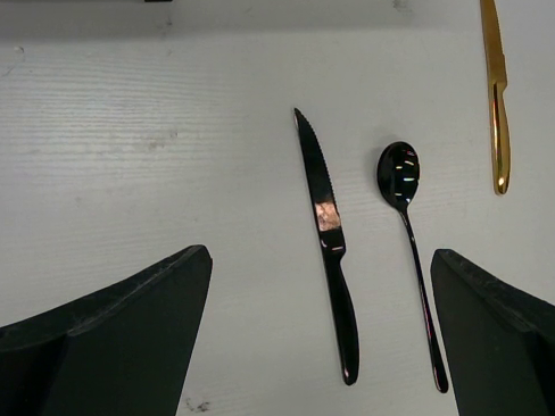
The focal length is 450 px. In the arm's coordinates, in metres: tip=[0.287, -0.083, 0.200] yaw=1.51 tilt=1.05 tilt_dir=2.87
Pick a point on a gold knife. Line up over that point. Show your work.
Gold knife: pixel (497, 97)
Where the gripper would land: (241, 260)
Offset right in the picture ≈ 0.224 m
Offset up in the picture ≈ 0.150 m
Picture right, in the arm's axes = (cos(yaw), sin(yaw)) = (cos(1.51), sin(1.51)) = (0.061, 0.998)
Picture up, in the arm's axes = (-sin(yaw), cos(yaw)) = (-0.998, 0.061)
Move = offset right * picture right + offset up * picture up = 0.224 * (0.061, 0.998) + 0.150 * (-0.998, 0.061) = (-0.136, 0.233) m
New position = tip + move = (0.287, -0.083) + (-0.136, 0.233) = (0.151, 0.150) m
Distance to move = sqrt((-0.136)^2 + 0.233^2) = 0.270 m
Lined up before moving (within 0.02 m)? 0.270 >= 0.02, so no
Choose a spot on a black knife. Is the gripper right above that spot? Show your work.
Black knife: pixel (324, 232)
Where the gripper would land: (241, 260)
Offset right in the picture ≈ 0.062 m
Offset up in the picture ≈ 0.022 m
Picture right, in the arm's axes = (cos(yaw), sin(yaw)) = (cos(1.51), sin(1.51)) = (0.061, 0.998)
Picture up, in the arm's axes = (-sin(yaw), cos(yaw)) = (-0.998, 0.061)
Move = offset right * picture right + offset up * picture up = 0.062 * (0.061, 0.998) + 0.022 * (-0.998, 0.061) = (-0.018, 0.063) m
New position = tip + move = (0.287, -0.083) + (-0.018, 0.063) = (0.269, -0.020) m
Distance to move = sqrt((-0.018)^2 + 0.063^2) = 0.066 m
Lined up (within 0.02 m)? 0.066 >= 0.02, so no
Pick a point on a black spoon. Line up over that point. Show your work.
Black spoon: pixel (398, 176)
Where the gripper would land: (241, 260)
Offset right in the picture ≈ 0.114 m
Offset up in the picture ≈ 0.065 m
Picture right, in the arm's axes = (cos(yaw), sin(yaw)) = (cos(1.51), sin(1.51)) = (0.061, 0.998)
Picture up, in the arm's axes = (-sin(yaw), cos(yaw)) = (-0.998, 0.061)
Move = offset right * picture right + offset up * picture up = 0.114 * (0.061, 0.998) + 0.065 * (-0.998, 0.061) = (-0.058, 0.118) m
New position = tip + move = (0.287, -0.083) + (-0.058, 0.118) = (0.229, 0.035) m
Distance to move = sqrt((-0.058)^2 + 0.118^2) = 0.131 m
Lined up before moving (within 0.02 m)? 0.131 >= 0.02, so no
